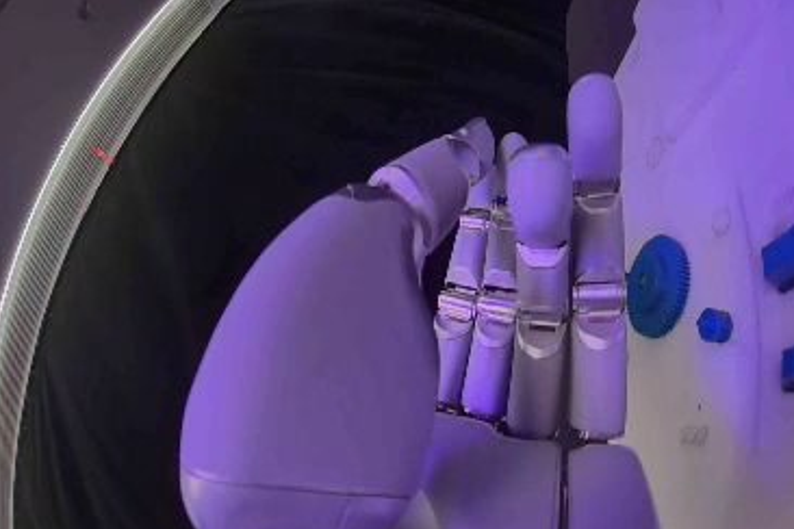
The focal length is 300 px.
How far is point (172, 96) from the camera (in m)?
1.143
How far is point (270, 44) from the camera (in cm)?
109.6
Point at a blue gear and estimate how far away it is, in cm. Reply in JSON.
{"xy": [658, 287], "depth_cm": 15.2}
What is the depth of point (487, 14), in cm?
95.5
